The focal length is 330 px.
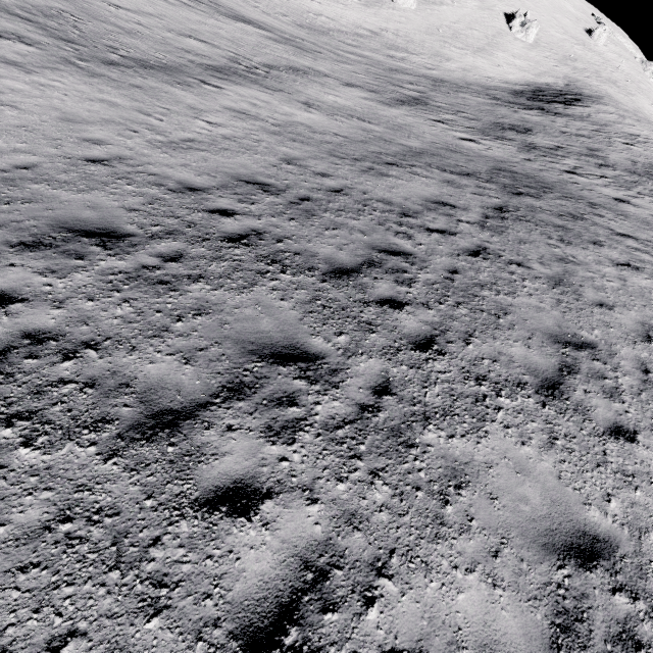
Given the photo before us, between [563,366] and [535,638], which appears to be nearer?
[535,638]

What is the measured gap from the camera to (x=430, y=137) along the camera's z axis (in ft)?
54.0

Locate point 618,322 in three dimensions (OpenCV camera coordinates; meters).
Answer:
(6.69, -0.08, 7.48)

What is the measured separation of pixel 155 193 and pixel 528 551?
8.60 m

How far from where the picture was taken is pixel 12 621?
234 cm

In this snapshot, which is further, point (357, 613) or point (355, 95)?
point (355, 95)

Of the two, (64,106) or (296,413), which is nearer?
(296,413)

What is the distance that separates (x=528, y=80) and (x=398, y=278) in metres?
63.7

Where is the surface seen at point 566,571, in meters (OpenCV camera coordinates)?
(2.54, 2.59, 3.45)

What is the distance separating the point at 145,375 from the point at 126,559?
1881 millimetres

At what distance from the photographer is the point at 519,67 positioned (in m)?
52.6

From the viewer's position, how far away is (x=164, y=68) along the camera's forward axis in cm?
1320

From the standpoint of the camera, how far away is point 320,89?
1800 centimetres

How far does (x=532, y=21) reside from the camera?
5903 cm

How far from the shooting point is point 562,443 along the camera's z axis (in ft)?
15.3

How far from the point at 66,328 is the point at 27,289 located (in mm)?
987

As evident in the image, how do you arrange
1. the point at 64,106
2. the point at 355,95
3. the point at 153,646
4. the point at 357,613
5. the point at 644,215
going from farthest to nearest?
the point at 355,95 > the point at 644,215 > the point at 64,106 > the point at 357,613 > the point at 153,646

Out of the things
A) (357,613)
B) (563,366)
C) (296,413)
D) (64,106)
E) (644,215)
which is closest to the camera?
(357,613)

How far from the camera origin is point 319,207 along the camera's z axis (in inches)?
326

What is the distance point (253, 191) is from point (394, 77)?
2934 cm

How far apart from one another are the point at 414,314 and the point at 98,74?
13.3 metres

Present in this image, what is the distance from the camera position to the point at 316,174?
32.1 feet

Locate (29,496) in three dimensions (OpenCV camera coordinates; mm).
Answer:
(-2615, 1494, 2871)
